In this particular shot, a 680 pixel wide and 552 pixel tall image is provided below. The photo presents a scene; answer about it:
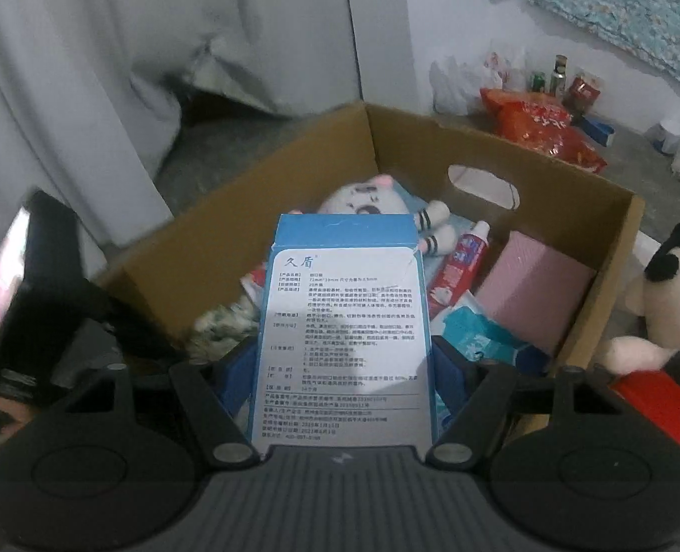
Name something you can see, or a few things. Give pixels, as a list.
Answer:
- white plush (372, 200)
- toothpaste tube (462, 265)
- white printed label (342, 330)
- pink block (532, 290)
- box (537, 160)

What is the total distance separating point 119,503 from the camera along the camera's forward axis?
41 mm

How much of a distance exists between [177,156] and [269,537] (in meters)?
1.534

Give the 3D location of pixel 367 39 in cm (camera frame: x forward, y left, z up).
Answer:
(108.2, -9.1, 80.4)

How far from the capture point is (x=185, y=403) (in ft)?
0.242

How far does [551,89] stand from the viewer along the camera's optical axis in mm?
1143

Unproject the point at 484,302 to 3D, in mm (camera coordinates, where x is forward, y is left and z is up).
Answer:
(294, -120, -22)

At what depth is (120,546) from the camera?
0.034 meters

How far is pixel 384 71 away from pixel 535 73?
60.8 cm

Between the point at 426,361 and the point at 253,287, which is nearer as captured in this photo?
the point at 426,361

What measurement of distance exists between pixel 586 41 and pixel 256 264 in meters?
1.435

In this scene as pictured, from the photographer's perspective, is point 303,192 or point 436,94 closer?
point 303,192

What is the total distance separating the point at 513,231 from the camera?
1.046 ft

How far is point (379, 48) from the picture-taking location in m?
1.088

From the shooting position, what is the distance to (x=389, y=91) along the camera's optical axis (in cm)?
119.6

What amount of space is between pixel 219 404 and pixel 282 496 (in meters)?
0.032

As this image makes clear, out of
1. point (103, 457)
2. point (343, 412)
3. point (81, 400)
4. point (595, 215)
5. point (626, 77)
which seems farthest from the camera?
point (626, 77)

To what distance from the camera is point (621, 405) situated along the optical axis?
6.5 centimetres
